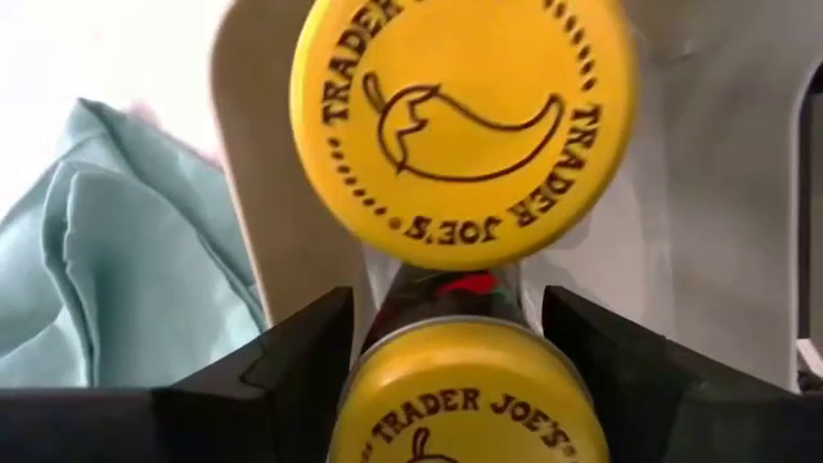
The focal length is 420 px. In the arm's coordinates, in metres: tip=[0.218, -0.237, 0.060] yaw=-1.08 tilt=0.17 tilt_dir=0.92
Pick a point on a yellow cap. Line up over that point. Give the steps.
Yellow cap: pixel (464, 396)
Spot straight below the gripper: (453, 308)
Error right in the image ≈ 0.001 m
Error up in the image ≈ 0.006 m, after correcting for the viewing angle (in raw pixels, the point is below the landing spot)
Image right, in the arm's axes = (cos(yaw), sin(yaw)) = (cos(-1.08), sin(-1.08)) = (0.471, -0.882)
Image up, in the arm's axes = (-sin(yaw), cos(yaw)) = (0.882, 0.471)
Move = error right × image right + error up × image up = 0.001 × (0.471, -0.882) + 0.006 × (0.882, 0.471) = (0.006, 0.002) m
New position = tip + move = (0.218, -0.237) + (0.006, 0.002) = (0.224, -0.235) m
Distance to move = √(0.006² + 0.002²) = 0.006 m
Lined up before moving (within 0.02 m)? 0.006 < 0.02, so yes
